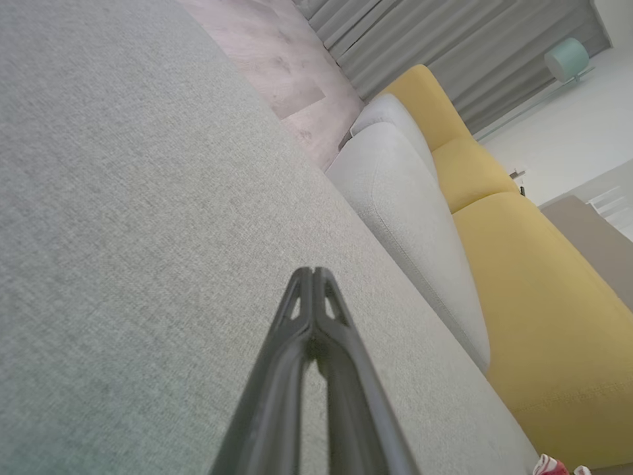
Q: What's the depth of point (221, 112) in this frame? I need it in inches.
A: I'd say 10.4 inches.
Q: What is the depth value of point (205, 387)? I need it in inches.
A: Somewhere near 5.3 inches.
Q: depth from camera for point (472, 388)
I need it in inches.
A: About 15.4 inches.
Q: please estimate depth for point (564, 196)
I need it in inches.
A: Around 67.5 inches.
Q: Next, the distance between point (228, 299) and point (205, 387). I need it in inches.
A: Looks like 1.8 inches.
Q: Report the point-to-point distance between point (221, 112) and point (75, 50). I need it in inches.
A: roughly 4.1 inches
Q: Distance between point (220, 246) and point (472, 388) please
I need it in inches.
A: About 14.6 inches apart.
